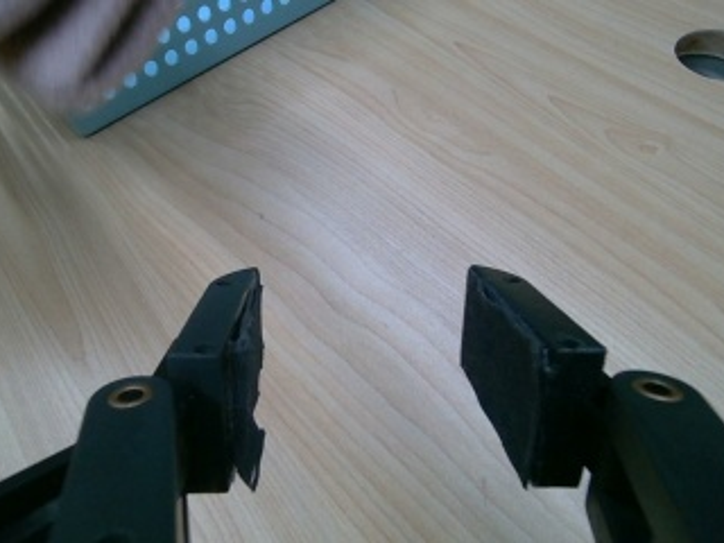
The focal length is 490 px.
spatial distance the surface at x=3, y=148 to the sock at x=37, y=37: 22.6cm
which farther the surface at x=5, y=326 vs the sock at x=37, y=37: The surface at x=5, y=326
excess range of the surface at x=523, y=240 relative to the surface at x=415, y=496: 6.0cm
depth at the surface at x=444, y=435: 20.4cm
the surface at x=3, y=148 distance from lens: 29.8cm
